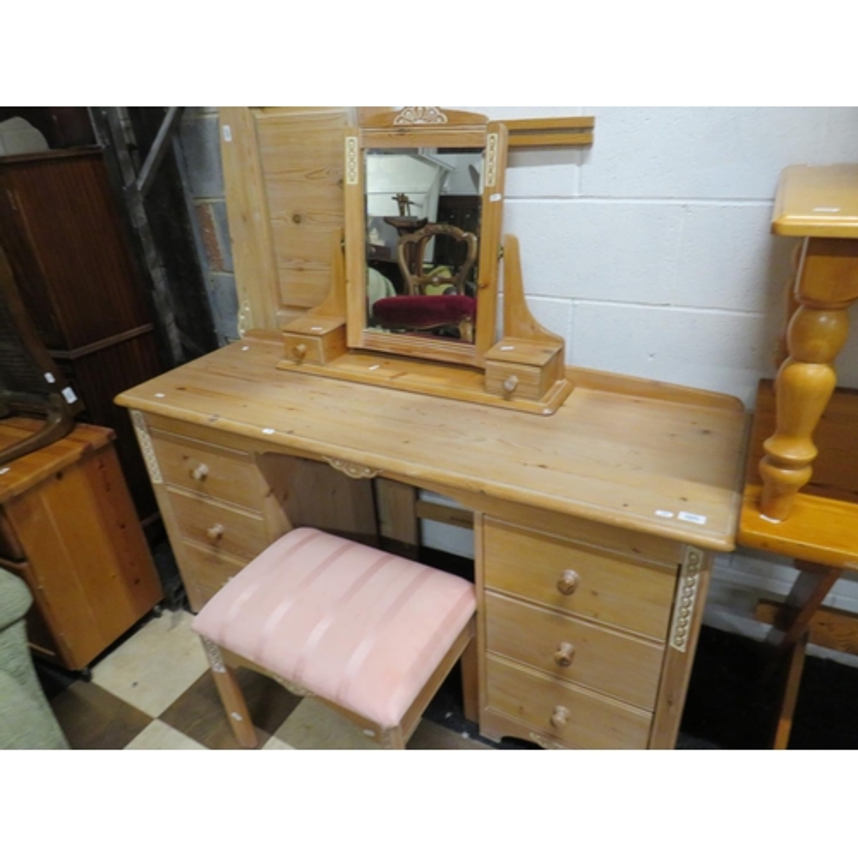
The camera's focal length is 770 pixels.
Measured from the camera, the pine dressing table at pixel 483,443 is 1.44 meters away.
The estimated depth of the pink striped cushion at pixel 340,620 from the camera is 1.42 meters.
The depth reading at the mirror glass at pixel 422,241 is 1.61 meters.
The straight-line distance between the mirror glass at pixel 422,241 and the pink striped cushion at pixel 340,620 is 0.78 meters.
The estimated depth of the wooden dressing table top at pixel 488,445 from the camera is 1.43 meters.
